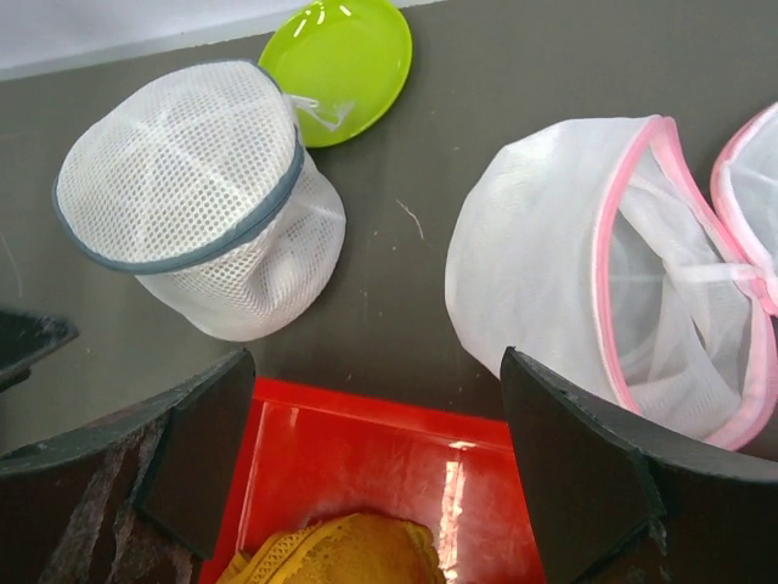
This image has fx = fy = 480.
Q: Must the end effector translate rightward to align with the pink-trimmed bag at pixel (547, 256)? Return a boolean.
A: True
Q: Determine the left-right offset of the green plate at pixel (340, 67) from the fingertips. Report lengths in millimeters.
A: left 38
Q: What forward advance puts the fingertips level with the pink-trimmed bag at pixel (547, 256) (millimeters)? Just the number.
A: 93
Q: Guess how far the green plate at pixel (340, 67) is from the lens. Report lengths in millimeters. Just the number.
A: 425
